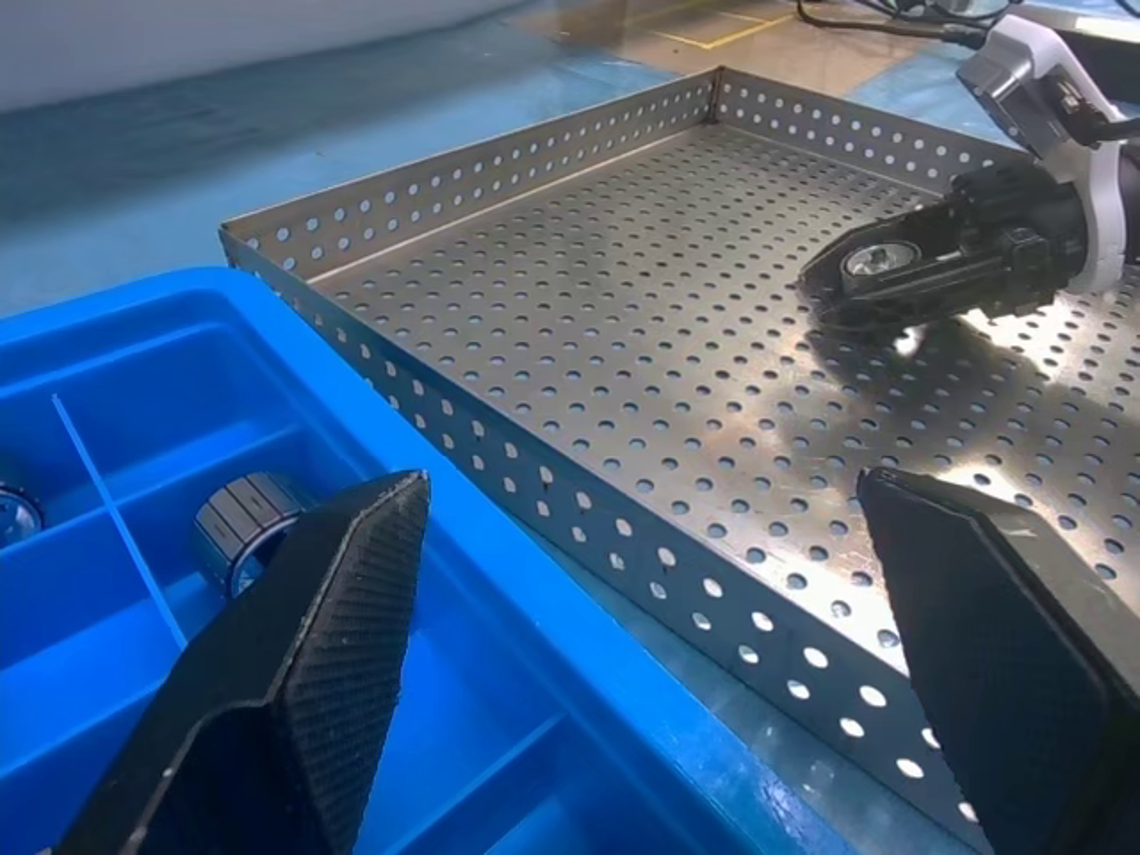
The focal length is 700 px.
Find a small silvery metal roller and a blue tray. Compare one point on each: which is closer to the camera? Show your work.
Small silvery metal roller: at (246, 517), depth ≈ 17.4 cm
Blue tray: at (540, 738), depth ≈ 13.3 cm
Comparison: 13.3 < 17.4
Answer: blue tray
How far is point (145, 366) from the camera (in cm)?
20.9
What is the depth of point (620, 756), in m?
0.124
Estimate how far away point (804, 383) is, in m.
0.289
